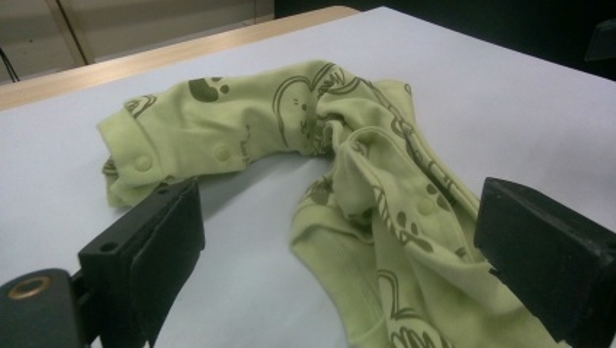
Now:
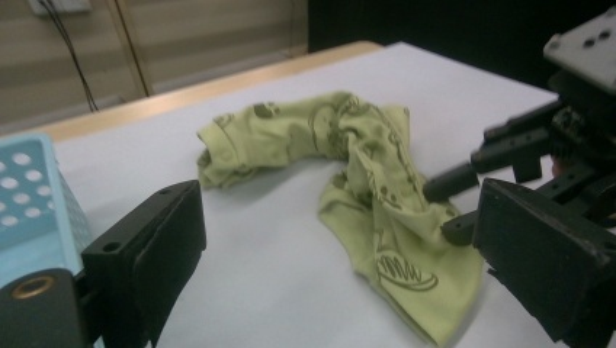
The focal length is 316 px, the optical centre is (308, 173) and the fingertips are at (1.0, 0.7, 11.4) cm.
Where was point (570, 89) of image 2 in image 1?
out of view
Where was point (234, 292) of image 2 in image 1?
out of view
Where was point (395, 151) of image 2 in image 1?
[404, 145]
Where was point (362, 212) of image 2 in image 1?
[356, 240]
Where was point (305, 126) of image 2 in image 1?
[268, 112]
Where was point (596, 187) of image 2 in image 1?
out of view
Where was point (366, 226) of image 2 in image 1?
[363, 264]
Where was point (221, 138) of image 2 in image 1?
[134, 134]
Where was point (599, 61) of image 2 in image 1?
out of view
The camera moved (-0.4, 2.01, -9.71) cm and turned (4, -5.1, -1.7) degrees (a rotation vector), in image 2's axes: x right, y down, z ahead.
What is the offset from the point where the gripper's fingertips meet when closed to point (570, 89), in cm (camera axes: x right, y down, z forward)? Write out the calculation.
Same point in image 1: out of view, so can't triangulate
Depth by eye ≈ 18.3 cm
Right of the camera ≈ 15.3 cm
Down from the camera ≈ -5.0 cm
Offset = (right, down, depth) - fingertips = (15.3, -5.0, 18.3) - (1.0, 0.7, 11.4) = (14.3, -5.7, 6.9) cm
Is that point where the fingertips would close? no
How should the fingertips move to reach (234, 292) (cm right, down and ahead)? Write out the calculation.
Same point in image 1: out of view, so can't triangulate
Depth by eye ≈ 23.2 cm
Right of the camera = (x - centre x) × depth / focal length = (234 - 308) × 23.2 / 316 = -5.4 cm
Down from the camera = (y - centre y) × depth / focal length = (292 - 173) × 23.2 / 316 = 8.7 cm
Offset = (right, down, depth) - fingertips = (-5.4, 8.7, 23.2) - (1.0, 0.7, 11.4) = (-6.4, 8.0, 11.8) cm
Is that point where the fingertips would close? no
